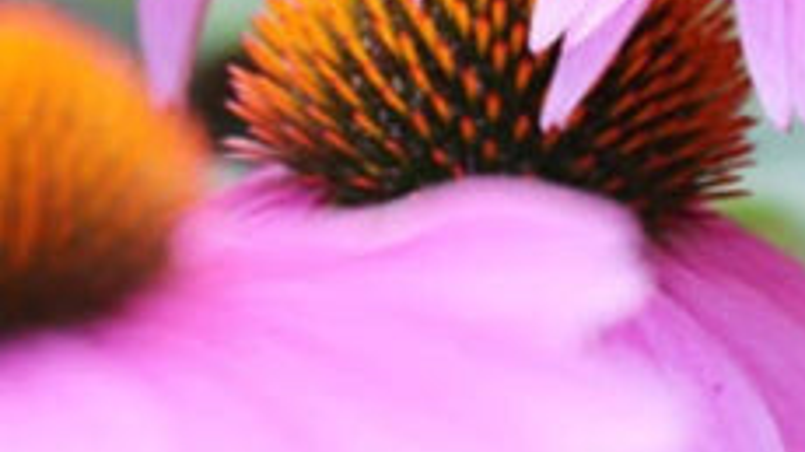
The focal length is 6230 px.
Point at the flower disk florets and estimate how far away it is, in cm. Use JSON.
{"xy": [481, 68], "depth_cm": 41.8}
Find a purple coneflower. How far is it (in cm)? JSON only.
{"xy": [719, 317], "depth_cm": 41.3}
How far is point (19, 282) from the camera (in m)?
0.350
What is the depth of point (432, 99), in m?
0.416
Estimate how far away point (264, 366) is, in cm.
33.8
